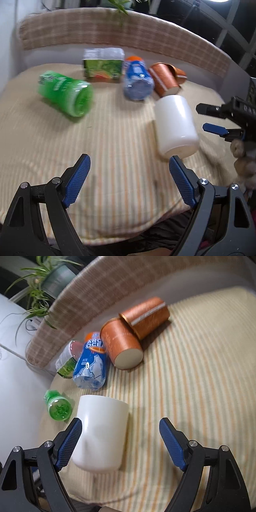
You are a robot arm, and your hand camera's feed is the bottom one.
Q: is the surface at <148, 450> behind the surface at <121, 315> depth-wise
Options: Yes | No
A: No
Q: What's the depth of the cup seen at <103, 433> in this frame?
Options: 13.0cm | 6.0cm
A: 13.0cm
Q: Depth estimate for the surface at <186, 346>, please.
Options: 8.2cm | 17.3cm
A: 17.3cm
